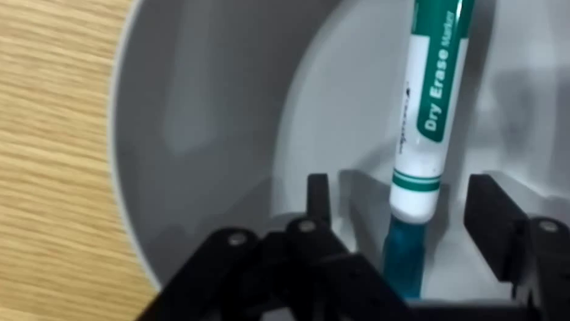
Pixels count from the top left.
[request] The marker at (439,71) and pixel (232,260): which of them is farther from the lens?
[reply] marker at (439,71)
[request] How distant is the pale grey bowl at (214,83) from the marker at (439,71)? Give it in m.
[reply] 0.07
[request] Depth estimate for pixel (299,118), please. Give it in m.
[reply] 0.18
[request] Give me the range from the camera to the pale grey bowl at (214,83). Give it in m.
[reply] 0.15
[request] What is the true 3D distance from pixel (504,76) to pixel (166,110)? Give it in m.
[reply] 0.12
